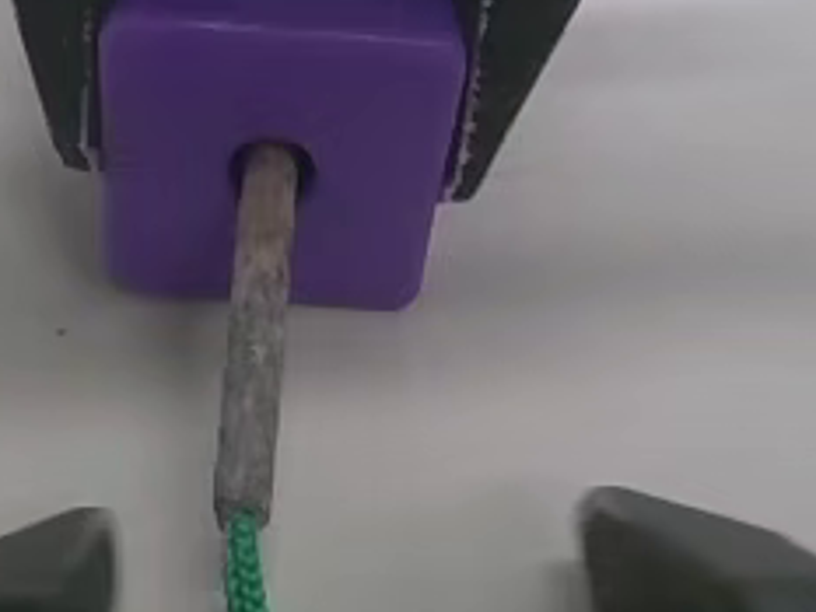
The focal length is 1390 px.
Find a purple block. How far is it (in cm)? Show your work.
Location: (281, 75)
Endpoints: (101, 73), (461, 96)
Size in the image = √((461 − 101)² + (96 − 73)²) = 361 px
True size ≈ 2.8 cm
Depth = focal length × true size ÷ size in the image = 1390 × 2.8 ÷ 361 = 10.8 cm
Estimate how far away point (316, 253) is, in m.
0.12
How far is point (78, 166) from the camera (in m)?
0.12
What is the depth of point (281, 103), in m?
0.11
